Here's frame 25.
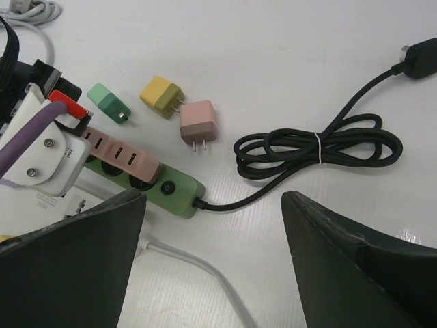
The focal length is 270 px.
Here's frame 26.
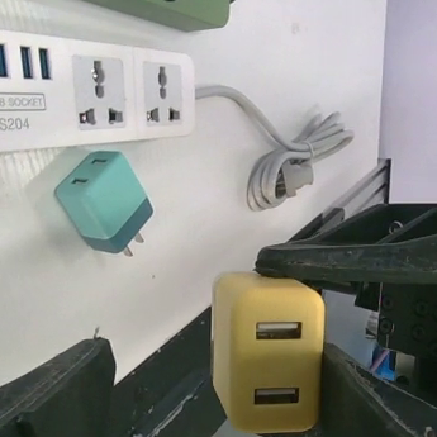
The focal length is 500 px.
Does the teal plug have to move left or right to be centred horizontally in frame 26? Right.
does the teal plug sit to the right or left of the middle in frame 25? Left.
